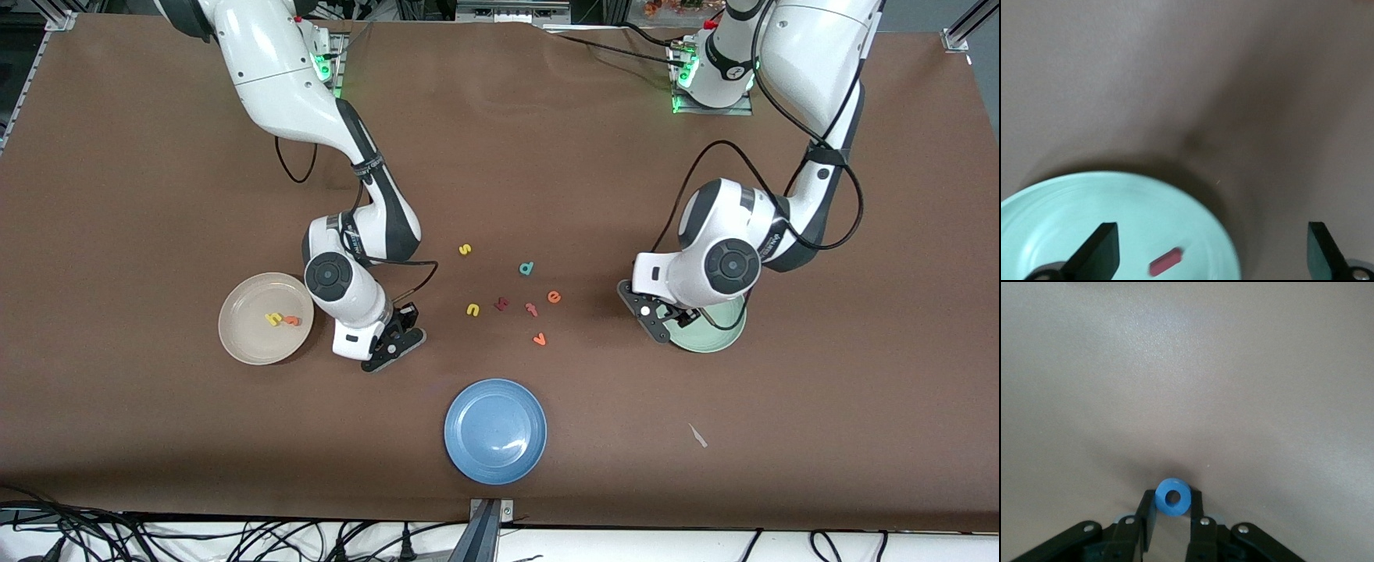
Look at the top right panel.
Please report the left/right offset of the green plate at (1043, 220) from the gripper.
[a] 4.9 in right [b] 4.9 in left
b
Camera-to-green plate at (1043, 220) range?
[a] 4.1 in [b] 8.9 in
b
